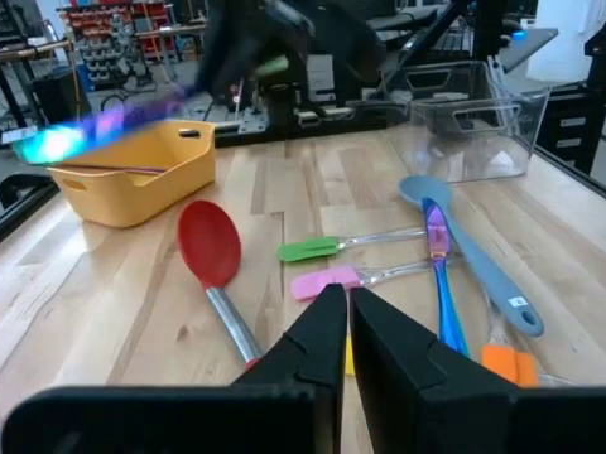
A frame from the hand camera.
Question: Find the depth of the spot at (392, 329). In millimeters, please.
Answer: I'd say 78 mm.

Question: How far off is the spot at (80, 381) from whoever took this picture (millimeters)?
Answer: Depth: 274 mm.

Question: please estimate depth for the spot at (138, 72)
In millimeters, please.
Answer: About 3713 mm from the camera.

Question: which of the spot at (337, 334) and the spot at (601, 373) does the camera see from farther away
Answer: The spot at (601, 373) is more distant.

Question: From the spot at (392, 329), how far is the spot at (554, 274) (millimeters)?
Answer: 295 mm

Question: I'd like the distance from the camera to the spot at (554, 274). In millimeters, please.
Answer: It's roughly 313 mm from the lens.

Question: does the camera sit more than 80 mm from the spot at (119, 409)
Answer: nope

